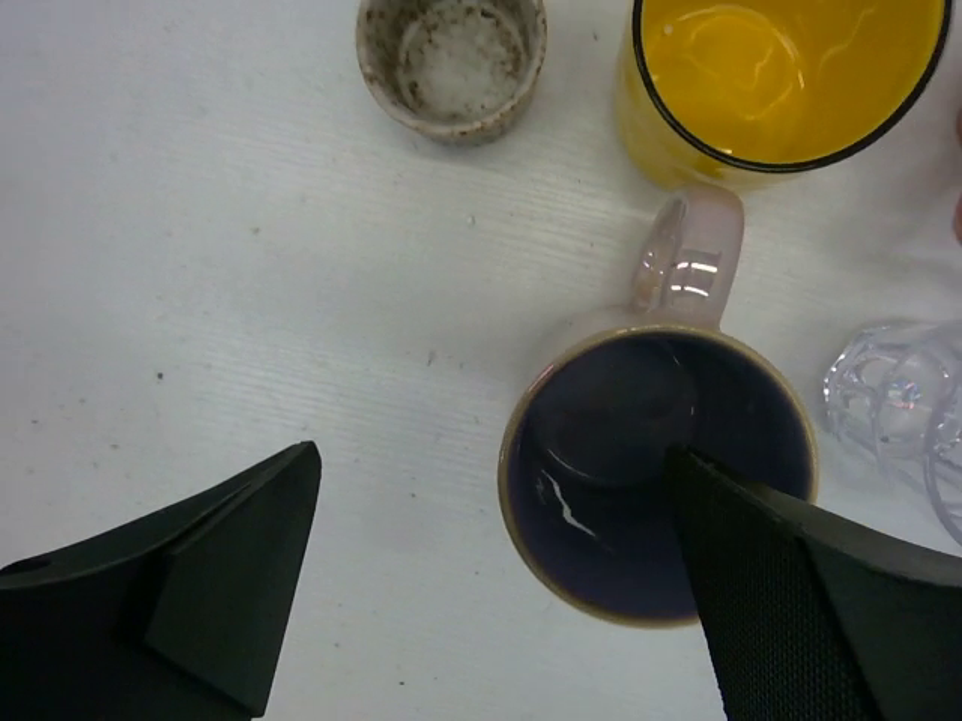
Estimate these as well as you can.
<question>Would moving the speckled cup located at (453, 60) rightward in the camera view bring it horizontally closer to the beige mug located at (600, 464)?</question>
<answer>yes</answer>
<question>Looking through the camera, which side of the yellow cup located at (782, 75) does the speckled cup located at (453, 60) sit on, left or right?</question>
<answer>left</answer>
<question>From the wrist camera's view, which side of the beige mug located at (600, 464) faces toward the gripper: right or left?</question>
<answer>left</answer>
<question>Were the yellow cup located at (782, 75) exchanged with an item placed at the very middle of the picture, in which direction, left or right, would the yellow cup located at (782, 75) be carried?</question>
<answer>left</answer>
